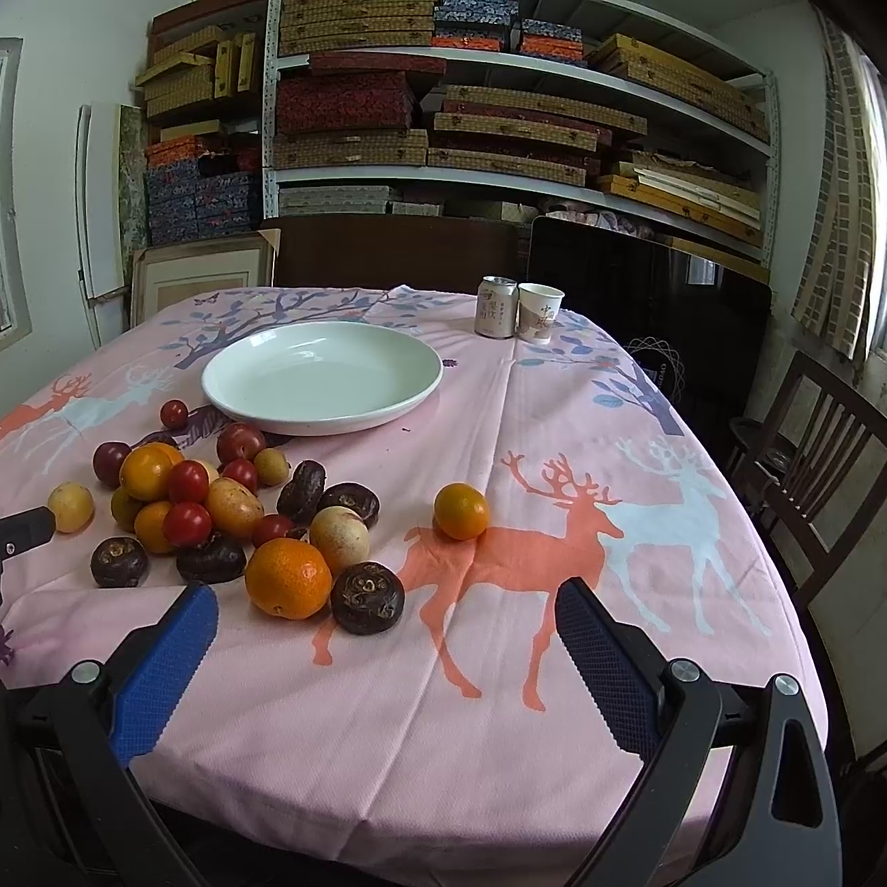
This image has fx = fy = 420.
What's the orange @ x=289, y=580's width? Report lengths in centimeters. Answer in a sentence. To grasp the orange @ x=289, y=580, the gripper must open about 4.6 centimeters.
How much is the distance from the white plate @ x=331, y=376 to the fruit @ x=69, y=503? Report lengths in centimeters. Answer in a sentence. Going straight from the white plate @ x=331, y=376 to the fruit @ x=69, y=503 covers 30.9 centimeters.
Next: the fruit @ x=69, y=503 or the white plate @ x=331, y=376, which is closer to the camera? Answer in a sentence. When the fruit @ x=69, y=503 and the white plate @ x=331, y=376 are compared by distance to the camera, the closer is the fruit.
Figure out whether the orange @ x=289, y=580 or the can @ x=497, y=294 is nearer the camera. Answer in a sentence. Comparing the can @ x=497, y=294 and the orange @ x=289, y=580, the smaller distance from the camera belongs to the orange.
